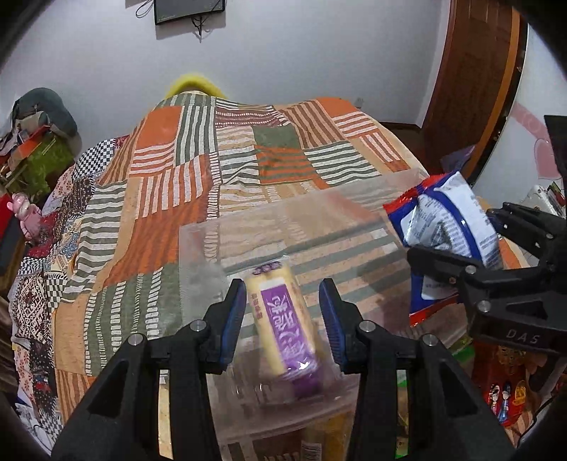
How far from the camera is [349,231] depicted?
244 millimetres

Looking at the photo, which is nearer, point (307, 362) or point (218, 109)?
point (307, 362)

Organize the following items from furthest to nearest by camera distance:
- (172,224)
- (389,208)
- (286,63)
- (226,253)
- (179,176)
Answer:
1. (286,63)
2. (179,176)
3. (172,224)
4. (226,253)
5. (389,208)

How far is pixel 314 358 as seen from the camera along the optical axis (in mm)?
140

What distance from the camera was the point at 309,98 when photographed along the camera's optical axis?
4.603 feet

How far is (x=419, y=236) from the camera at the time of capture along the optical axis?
0.406 ft

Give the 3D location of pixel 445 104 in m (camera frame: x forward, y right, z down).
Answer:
(1.359, 1.512, -1.166)

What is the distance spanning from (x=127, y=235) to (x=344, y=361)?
0.411 meters

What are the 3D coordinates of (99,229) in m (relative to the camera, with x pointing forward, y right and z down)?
(0.311, -0.363, 0.001)

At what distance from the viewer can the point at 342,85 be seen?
1.367m

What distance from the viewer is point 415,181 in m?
0.207

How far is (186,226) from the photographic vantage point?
6.66 inches

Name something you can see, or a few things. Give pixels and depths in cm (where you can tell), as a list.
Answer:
- striped patchwork blanket (198, 156): 41.5 cm
- clear plastic box (198, 248)
- purple label (283, 326): 15.6 cm
- wooden door (471, 88)

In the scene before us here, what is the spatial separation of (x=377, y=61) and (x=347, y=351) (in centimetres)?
194.1

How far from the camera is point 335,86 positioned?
53.78 inches

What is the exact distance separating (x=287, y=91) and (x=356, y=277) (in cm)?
150.0

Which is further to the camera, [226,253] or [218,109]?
[218,109]

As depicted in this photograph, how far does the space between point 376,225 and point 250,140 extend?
1.079 ft
